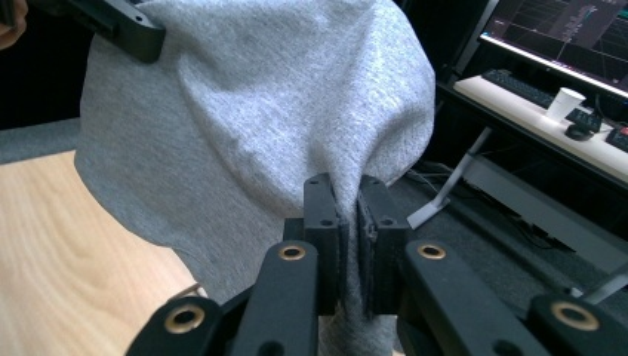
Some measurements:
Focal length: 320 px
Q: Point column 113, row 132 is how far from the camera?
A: Its depth is about 0.195 m.
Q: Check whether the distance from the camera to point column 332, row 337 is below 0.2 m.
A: Yes
